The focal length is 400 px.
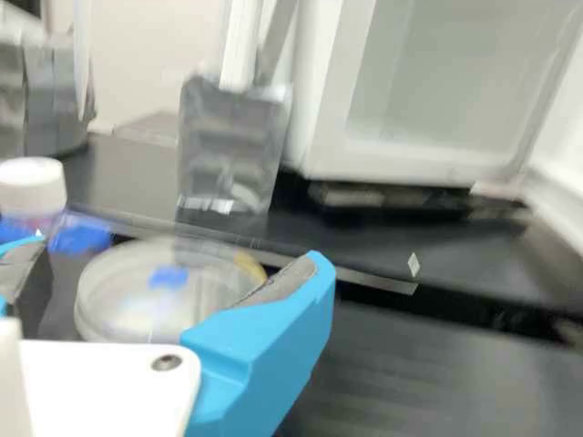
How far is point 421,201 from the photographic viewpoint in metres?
0.437

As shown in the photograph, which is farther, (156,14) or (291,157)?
(156,14)

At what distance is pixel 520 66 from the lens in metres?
0.482

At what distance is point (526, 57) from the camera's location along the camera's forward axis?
0.478 metres

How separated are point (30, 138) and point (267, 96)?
0.767ft

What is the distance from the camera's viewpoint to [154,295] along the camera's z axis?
187 millimetres

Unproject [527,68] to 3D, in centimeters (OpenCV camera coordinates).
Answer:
(27.9, -18.0, 48.2)

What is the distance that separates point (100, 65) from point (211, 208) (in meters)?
0.952

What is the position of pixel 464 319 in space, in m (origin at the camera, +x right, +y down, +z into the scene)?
(0.139, 0.083, 0.330)

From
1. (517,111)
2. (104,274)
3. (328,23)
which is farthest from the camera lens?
(517,111)

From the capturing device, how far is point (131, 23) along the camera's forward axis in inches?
41.48

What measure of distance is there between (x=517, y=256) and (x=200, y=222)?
0.311 metres

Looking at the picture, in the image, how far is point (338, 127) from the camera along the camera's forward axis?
0.382 metres

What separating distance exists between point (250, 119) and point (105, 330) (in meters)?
0.232

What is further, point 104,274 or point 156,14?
point 156,14

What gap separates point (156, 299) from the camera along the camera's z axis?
18.5cm

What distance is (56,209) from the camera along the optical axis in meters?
0.285

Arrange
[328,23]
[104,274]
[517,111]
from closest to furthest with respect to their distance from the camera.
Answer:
[104,274], [328,23], [517,111]

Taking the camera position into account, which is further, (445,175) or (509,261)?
(445,175)

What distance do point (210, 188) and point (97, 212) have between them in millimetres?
97

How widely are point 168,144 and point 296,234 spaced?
0.295 metres

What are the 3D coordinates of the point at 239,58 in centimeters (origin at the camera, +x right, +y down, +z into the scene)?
(-4.7, -13.5, 33.7)

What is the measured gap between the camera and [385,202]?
0.411 m
